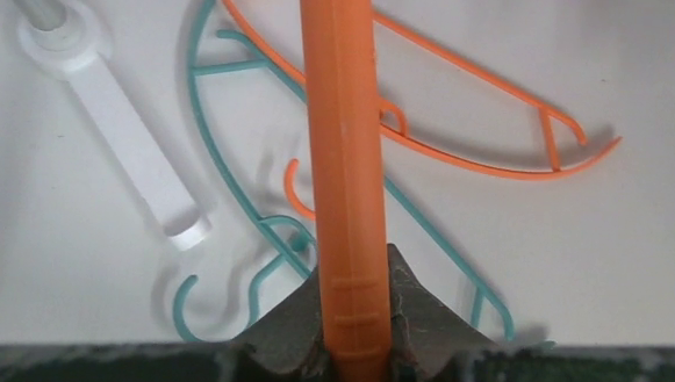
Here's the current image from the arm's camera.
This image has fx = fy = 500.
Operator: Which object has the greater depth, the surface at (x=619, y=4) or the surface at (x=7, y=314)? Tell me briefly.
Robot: The surface at (x=619, y=4) is the farther one.
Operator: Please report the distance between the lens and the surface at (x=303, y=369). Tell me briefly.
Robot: I'd say 63 millimeters.
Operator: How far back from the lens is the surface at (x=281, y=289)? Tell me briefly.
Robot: 380 millimeters from the camera.
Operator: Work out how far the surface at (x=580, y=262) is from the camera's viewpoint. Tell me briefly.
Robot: I'd say 399 millimeters.
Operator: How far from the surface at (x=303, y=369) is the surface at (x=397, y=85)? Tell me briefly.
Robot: My estimate is 374 millimeters.
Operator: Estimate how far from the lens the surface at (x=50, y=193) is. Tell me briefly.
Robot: The surface at (x=50, y=193) sits about 384 millimeters away.
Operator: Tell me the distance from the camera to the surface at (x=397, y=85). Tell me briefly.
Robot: The camera is 416 millimeters from the surface at (x=397, y=85).
